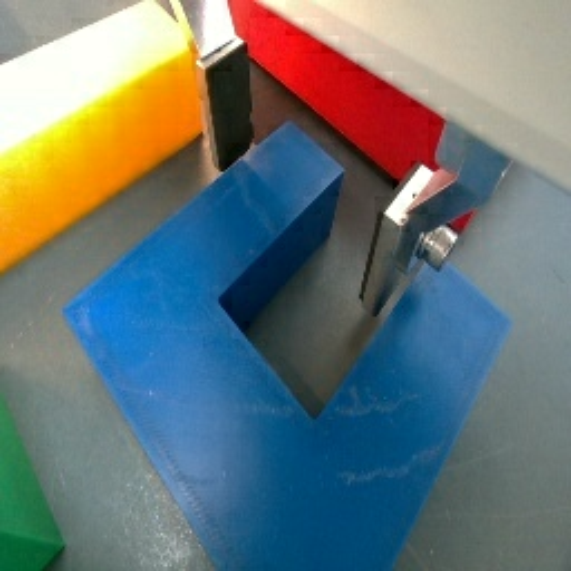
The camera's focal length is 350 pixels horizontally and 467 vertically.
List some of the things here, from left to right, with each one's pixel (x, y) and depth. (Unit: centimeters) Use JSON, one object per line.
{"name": "yellow block", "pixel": [85, 114], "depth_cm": 13.3}
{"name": "blue U-shaped block", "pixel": [264, 482], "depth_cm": 8.6}
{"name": "red block", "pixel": [391, 128], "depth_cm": 16.1}

